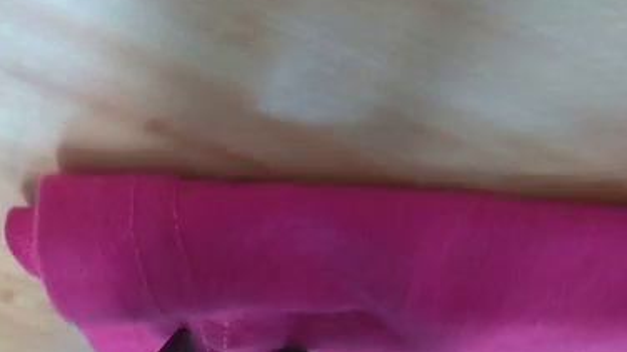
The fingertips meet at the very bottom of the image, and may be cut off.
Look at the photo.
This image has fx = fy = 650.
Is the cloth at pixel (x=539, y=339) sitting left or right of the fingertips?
right
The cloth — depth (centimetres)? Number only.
11.4
